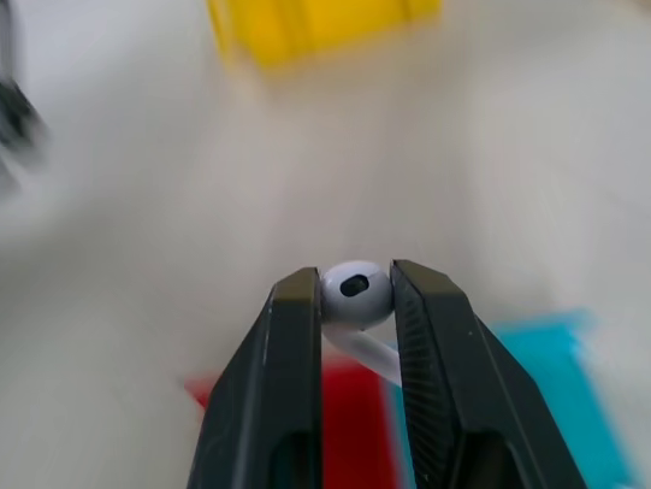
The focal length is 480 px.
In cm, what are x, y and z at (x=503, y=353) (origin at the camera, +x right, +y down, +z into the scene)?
(2.5, 1.6, 6.7)

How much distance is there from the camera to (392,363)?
10.9cm

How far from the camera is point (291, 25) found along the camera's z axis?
328 mm

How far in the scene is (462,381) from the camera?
6.2cm

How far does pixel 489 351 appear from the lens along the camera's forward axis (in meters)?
0.066

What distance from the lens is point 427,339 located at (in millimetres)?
69

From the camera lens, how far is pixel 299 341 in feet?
0.224

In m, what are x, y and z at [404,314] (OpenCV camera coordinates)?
(0.014, 0.013, 0.084)

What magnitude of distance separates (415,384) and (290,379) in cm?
2.2

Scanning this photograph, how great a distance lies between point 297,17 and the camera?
32.4 cm

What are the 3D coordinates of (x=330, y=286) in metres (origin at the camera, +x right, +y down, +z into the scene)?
(0.001, 0.008, 0.097)

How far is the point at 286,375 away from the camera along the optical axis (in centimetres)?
6.3

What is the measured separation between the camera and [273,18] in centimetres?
32.0
